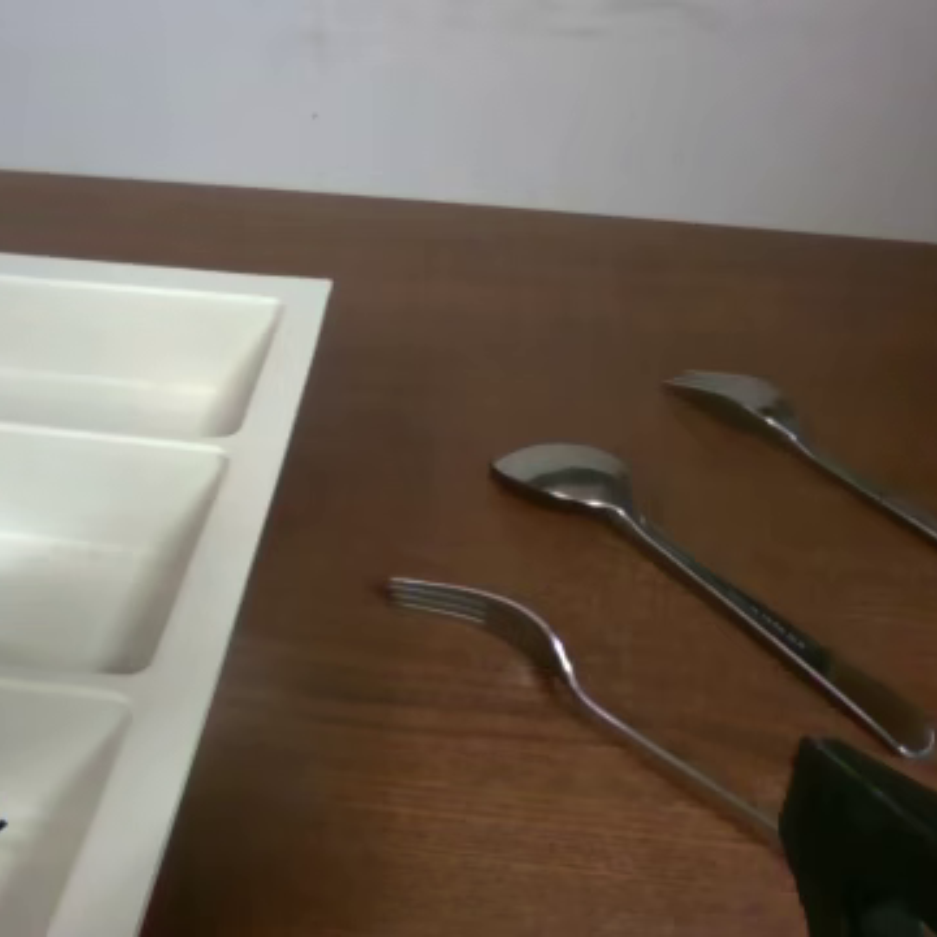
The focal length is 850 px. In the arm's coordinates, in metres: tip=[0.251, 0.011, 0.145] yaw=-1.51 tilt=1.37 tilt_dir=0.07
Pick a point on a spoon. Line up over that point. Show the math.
Spoon: at (566, 472)
Going straight down, the gripper lands: below the picture
Error right in the picture ~ 0.075 m
Error up in the picture ~ 0.230 m
Picture right, in the arm's axes = (cos(yaw), sin(yaw)) = (cos(-1.51), sin(-1.51)) = (0.061, -0.998)
Picture up, in the arm's axes = (-sin(yaw), cos(yaw)) = (0.998, 0.061)
Move = error right * picture right + error up * picture up = 0.075 * (0.061, -0.998) + 0.230 * (0.998, 0.061) = (0.234, -0.061) m
Goal = tip + move = (0.251, 0.011) + (0.234, -0.061) = (0.485, -0.050) m
Length of the move = sqrt(0.234**2 + (-0.061)**2) = 0.242 m
Lined up before moving (within 0.02 m)? 0.242 >= 0.02, so no
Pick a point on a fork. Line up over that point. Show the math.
Fork: at (750, 402)
Going straight down, the gripper lands: below the picture
Error right in the picture ~ 0.172 m
Error up in the picture ~ 0.284 m
Picture right, in the arm's axes = (cos(yaw), sin(yaw)) = (cos(-1.51), sin(-1.51)) = (0.061, -0.998)
Picture up, in the arm's axes = (-sin(yaw), cos(yaw)) = (0.998, 0.061)
Move = error right * picture right + error up * picture up = 0.172 * (0.061, -0.998) + 0.284 * (0.998, 0.061) = (0.294, -0.154) m
Goal = tip + move = (0.251, 0.011) + (0.294, -0.154) = (0.545, -0.143) m
Length of the move = sqrt(0.294**2 + (-0.154)**2) = 0.332 m
Lined up before moving (within 0.02 m)? 0.332 >= 0.02, so no
